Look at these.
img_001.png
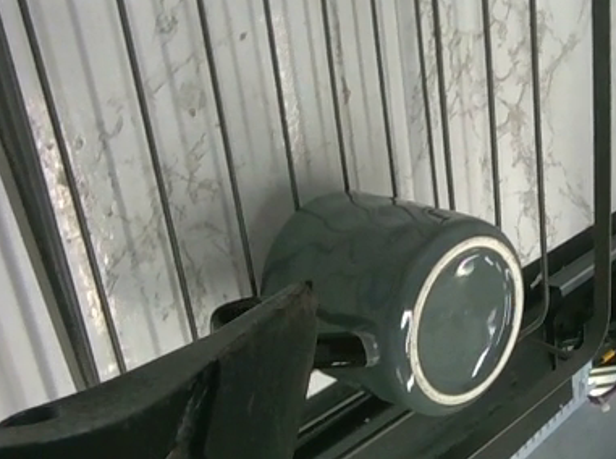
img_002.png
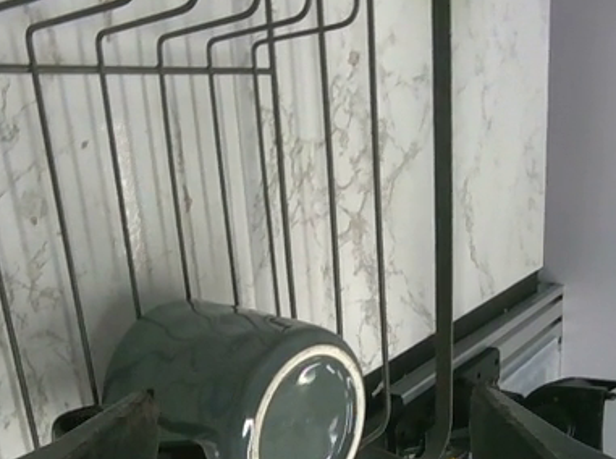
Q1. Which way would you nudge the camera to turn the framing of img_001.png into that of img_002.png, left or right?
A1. Right

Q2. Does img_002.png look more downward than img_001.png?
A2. No

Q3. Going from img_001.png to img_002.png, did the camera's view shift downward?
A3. No

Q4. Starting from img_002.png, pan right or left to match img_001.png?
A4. Left

